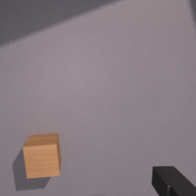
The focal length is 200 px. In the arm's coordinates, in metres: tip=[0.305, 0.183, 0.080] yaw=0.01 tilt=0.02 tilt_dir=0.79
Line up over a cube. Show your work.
Cube: pixel (42, 156)
Where the gripper would land: (51, 156)
Offset right in the picture ~ -0.006 m
Offset up in the picture ~ 0.000 m
Picture right, in the arm's axes = (cos(yaw), sin(yaw)) = (cos(0.01), sin(0.01)) = (1.000, 0.010)
Picture up, in the arm's axes = (-sin(yaw), cos(yaw)) = (-0.010, 1.000)
Move = offset right * picture right + offset up * picture up = -0.006 * (1.000, 0.010) + 0.000 * (-0.010, 1.000) = (-0.006, 0.000) m
Goal = tip + move = (0.305, 0.183) + (-0.006, 0.000) = (0.299, 0.183) m
Distance to move = sqrt((-0.006)**2 + 0.000**2) = 0.006 m
Lined up already (within 0.02 m)? 0.006 < 0.02, so yes
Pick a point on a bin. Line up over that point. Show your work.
Bin: pixel (72, 85)
Where the gripper would land: (51, 156)
Offset right in the picture ~ 0.013 m
Offset up in the picture ~ 0.042 m
Picture right, in the arm's axes = (cos(yaw), sin(yaw)) = (cos(0.01), sin(0.01)) = (1.000, 0.010)
Picture up, in the arm's axes = (-sin(yaw), cos(yaw)) = (-0.010, 1.000)
Move = offset right * picture right + offset up * picture up = 0.013 * (1.000, 0.010) + 0.042 * (-0.010, 1.000) = (0.013, 0.042) m
Goal = tip + move = (0.305, 0.183) + (0.013, 0.042) = (0.318, 0.225) m
Distance to move = sqrt(0.013**2 + 0.042**2) = 0.044 m
Lined up already (within 0.02 m)? 0.044 >= 0.02, so no
